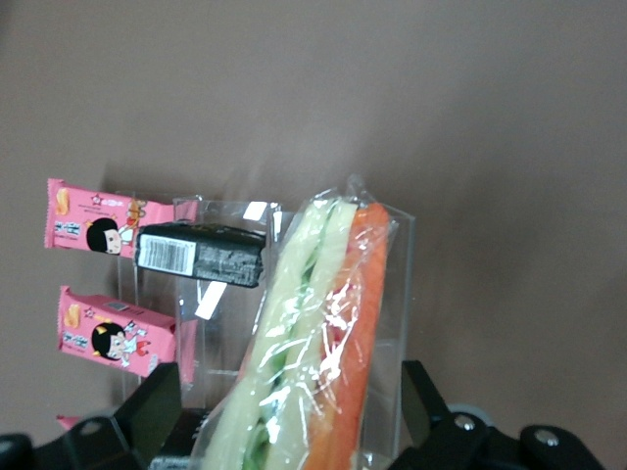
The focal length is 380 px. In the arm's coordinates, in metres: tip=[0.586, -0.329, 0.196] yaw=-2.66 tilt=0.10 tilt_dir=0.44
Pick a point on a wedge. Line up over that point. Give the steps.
Wedge: pixel (314, 332)
Where the gripper would land: (294, 365)
Gap right in the picture ~ 0.010 m
Gap up in the picture ~ 0.016 m
Picture right, in the arm's axes = (cos(yaw), sin(yaw)) = (cos(-2.66), sin(-2.66)) = (-0.886, -0.463)
Picture up, in the arm's axes = (-sin(yaw), cos(yaw)) = (0.463, -0.886)
Move = gap right * picture right + gap up * picture up = 0.010 * (-0.886, -0.463) + 0.016 * (0.463, -0.886) = (-0.001, -0.019) m
New position = tip + move = (0.586, -0.329) + (-0.001, -0.019) = (0.585, -0.348) m
Distance to move = sqrt((-0.001)**2 + (-0.019)**2) = 0.019 m
Lined up before the move (within 0.02 m)? 0.019 < 0.02, so yes
